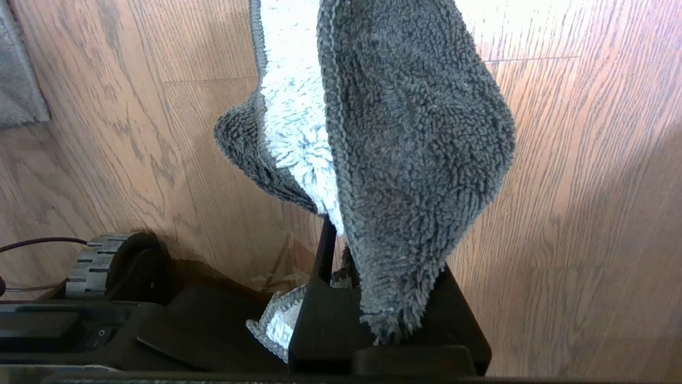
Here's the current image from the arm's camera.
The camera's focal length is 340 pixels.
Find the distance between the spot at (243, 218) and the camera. 19.9 in
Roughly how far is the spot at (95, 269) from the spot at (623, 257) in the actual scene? 29.2 in
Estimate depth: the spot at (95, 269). 16.6 in
